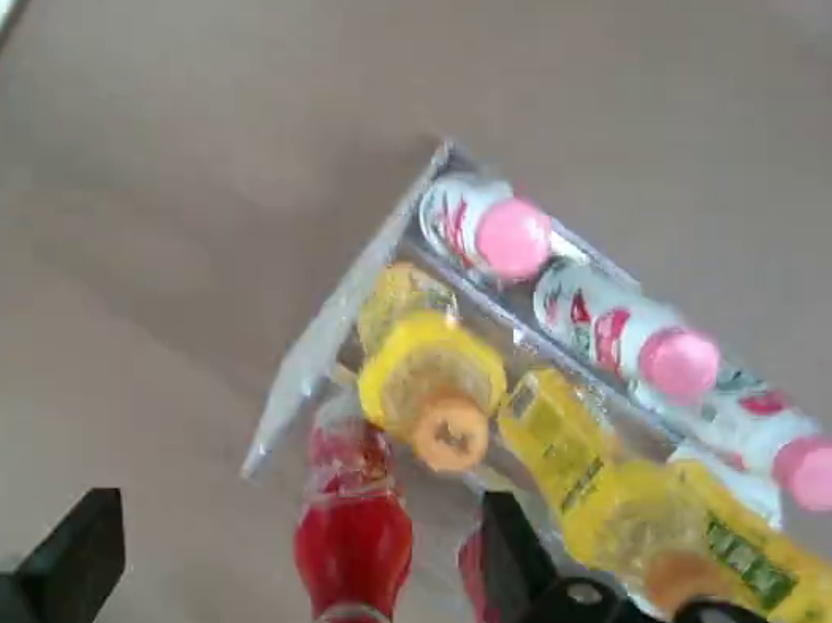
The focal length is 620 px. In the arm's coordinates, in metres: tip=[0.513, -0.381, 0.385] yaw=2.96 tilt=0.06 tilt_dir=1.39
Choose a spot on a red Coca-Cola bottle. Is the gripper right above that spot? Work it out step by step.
Red Coca-Cola bottle: at (355, 530)
Spot straight below the gripper: (336, 278)
Gap right in the picture ≈ 0.014 m
Gap up in the picture ≈ -0.057 m
Picture right, in the arm's axes = (cos(yaw), sin(yaw)) = (cos(2.96), sin(2.96)) = (-0.984, 0.181)
Picture up, in the arm's axes = (-sin(yaw), cos(yaw)) = (-0.181, -0.984)
Move = gap right × picture right + gap up × picture up = 0.014 × (-0.984, 0.181) + (-0.057) × (-0.181, -0.984) = (-0.003, 0.059) m
Goal = tip + move = (0.513, -0.381) + (-0.003, 0.059) = (0.510, -0.322) m
Length of the move = √((-0.003)² + 0.059²) = 0.059 m
Lined up (within 0.02 m)? 0.059 ≥ 0.02, so no
